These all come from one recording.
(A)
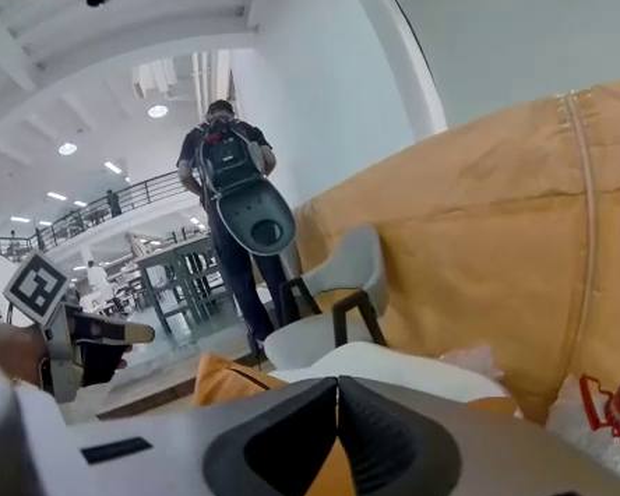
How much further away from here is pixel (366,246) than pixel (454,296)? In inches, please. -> 8.4
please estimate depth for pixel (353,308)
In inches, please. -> 22.0
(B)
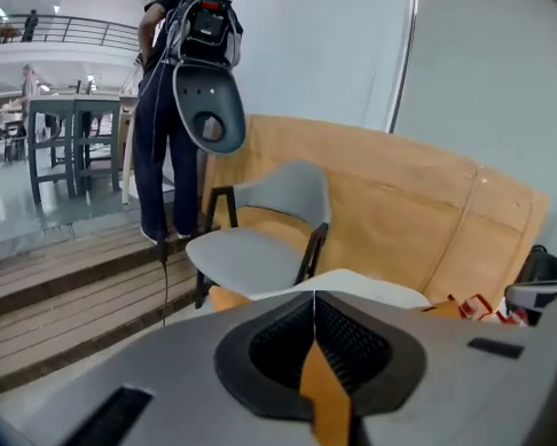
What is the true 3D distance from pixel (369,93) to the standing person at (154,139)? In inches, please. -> 41.8
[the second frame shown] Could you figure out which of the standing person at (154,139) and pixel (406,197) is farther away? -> standing person at (154,139)
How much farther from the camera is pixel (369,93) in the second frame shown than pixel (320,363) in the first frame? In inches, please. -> 6.6
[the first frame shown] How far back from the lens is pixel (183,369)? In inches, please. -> 48.3
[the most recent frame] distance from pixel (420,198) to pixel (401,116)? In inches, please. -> 18.8
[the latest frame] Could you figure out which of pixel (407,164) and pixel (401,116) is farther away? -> pixel (401,116)
